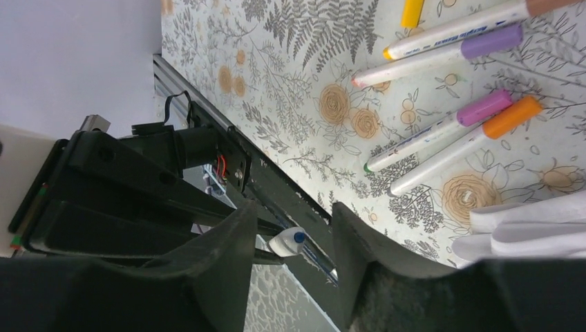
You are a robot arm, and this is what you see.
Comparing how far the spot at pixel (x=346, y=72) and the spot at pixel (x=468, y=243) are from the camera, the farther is the spot at pixel (x=346, y=72).
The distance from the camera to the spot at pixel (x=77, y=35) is 0.549m.
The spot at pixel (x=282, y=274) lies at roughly 0.437m from the camera.
